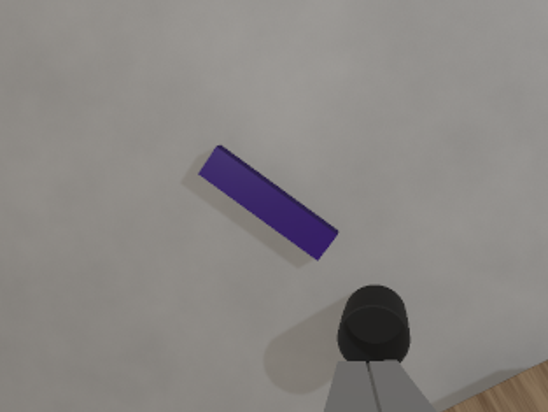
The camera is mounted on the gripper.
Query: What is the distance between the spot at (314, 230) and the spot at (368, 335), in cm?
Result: 7 cm
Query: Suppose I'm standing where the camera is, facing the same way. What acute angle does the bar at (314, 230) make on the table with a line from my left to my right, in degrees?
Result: 35 deg
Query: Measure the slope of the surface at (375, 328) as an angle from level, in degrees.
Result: 0 deg
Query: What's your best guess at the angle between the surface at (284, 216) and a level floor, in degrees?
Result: 0 deg
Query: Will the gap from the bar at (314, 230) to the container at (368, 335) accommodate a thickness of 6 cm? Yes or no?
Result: no
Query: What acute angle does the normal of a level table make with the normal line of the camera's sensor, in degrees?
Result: 15 deg
